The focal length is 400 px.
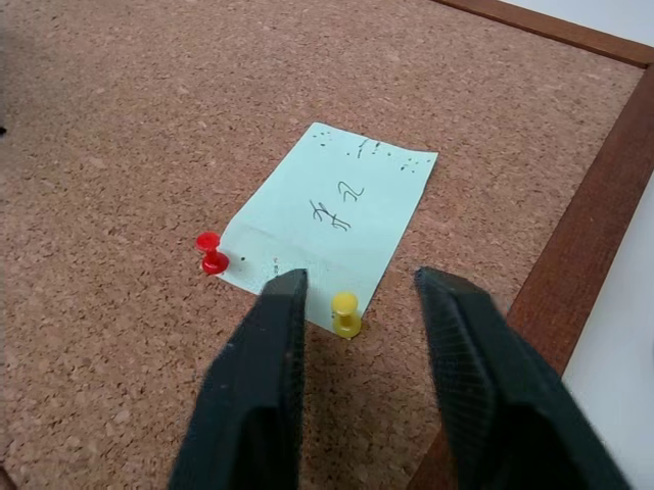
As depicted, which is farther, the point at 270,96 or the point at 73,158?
the point at 270,96

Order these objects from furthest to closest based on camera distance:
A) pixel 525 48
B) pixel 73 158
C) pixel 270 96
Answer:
pixel 525 48, pixel 270 96, pixel 73 158

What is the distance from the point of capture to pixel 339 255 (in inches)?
4.77

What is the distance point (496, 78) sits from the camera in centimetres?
17.5

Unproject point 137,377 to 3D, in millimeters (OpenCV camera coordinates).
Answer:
(-47, 33, 100)

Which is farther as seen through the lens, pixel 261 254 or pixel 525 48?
pixel 525 48

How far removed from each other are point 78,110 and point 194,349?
0.121m

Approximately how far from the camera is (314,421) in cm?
9.5

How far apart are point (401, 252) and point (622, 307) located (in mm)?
69

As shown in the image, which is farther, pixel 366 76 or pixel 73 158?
pixel 366 76

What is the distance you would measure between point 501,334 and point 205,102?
0.475 ft

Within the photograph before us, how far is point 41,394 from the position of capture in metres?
0.098

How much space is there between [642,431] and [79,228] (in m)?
0.168

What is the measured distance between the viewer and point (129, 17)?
20.6 centimetres

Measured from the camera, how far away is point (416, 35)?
0.195 metres

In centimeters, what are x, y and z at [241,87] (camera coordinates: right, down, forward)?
(-3.4, -6.8, 17.0)

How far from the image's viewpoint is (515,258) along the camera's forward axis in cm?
12.1

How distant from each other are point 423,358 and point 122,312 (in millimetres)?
83

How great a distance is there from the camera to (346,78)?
0.571 feet

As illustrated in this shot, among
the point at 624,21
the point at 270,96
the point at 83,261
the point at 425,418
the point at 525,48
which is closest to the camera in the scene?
the point at 425,418

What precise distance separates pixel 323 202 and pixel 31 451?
0.101m

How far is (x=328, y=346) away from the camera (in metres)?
0.105

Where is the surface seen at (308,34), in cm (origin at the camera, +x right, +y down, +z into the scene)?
(-0.7, -10.4, 19.6)
